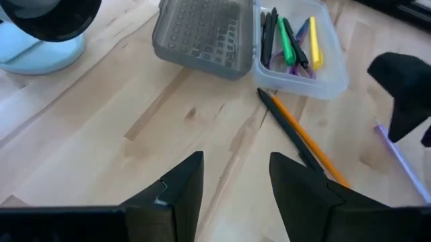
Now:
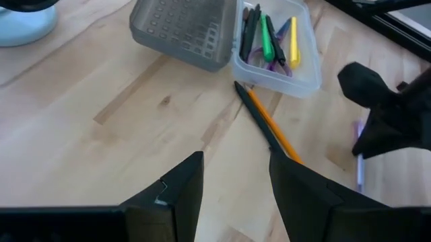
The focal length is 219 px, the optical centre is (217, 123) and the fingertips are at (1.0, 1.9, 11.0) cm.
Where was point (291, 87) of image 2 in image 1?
[315, 90]
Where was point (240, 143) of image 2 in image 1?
[268, 151]
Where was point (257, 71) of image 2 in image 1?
[280, 76]
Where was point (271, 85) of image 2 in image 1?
[295, 89]
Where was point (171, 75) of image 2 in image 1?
[195, 87]
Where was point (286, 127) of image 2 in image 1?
[314, 131]
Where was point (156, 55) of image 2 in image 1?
[179, 69]
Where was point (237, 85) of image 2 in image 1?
[260, 91]
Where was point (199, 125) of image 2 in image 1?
[225, 135]
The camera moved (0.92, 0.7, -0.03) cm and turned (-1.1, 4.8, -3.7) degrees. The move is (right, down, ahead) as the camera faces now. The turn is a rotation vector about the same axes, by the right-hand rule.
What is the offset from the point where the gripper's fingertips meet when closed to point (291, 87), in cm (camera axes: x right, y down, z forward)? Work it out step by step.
In image 1: (315, 90)
Lens distortion: small
Corrected for the turn = (315, 90) rotated by (1.1, -4.8, 3.7) degrees = (296, 92)
Disparity in x = 296 - 291 = 5 px, too small to triangulate
Depth by eye ≈ 31.0 cm
Right of the camera = (x - centre x) · depth / focal length = (291 - 217) · 31.0 / 219 = 10.5 cm
Down from the camera = (y - centre y) · depth / focal length = (87 - 123) · 31.0 / 219 = -5.1 cm
From the fingertips = (right, down, depth) - fingertips = (10.5, -5.1, 31.0) - (1.0, 1.9, 11.0) = (9.5, -7.0, 20.0) cm
Would closing now pinch that exact spot? no
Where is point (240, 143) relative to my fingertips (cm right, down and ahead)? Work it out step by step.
In image 1: (268, 151)
Lens distortion: small
Corrected for the turn = (268, 151) rotated by (1.1, -4.8, 3.7) degrees = (247, 149)
Disparity in x = 247 - 240 = 7 px, too small to triangulate
Depth by eye ≈ 27.2 cm
Right of the camera = (x - centre x) · depth / focal length = (240 - 217) · 27.2 / 219 = 2.9 cm
Down from the camera = (y - centre y) · depth / focal length = (143 - 123) · 27.2 / 219 = 2.5 cm
From the fingertips = (right, down, depth) - fingertips = (2.9, 2.5, 27.2) - (1.0, 1.9, 11.0) = (1.9, 0.6, 16.2) cm
Would closing now pinch that exact spot? no
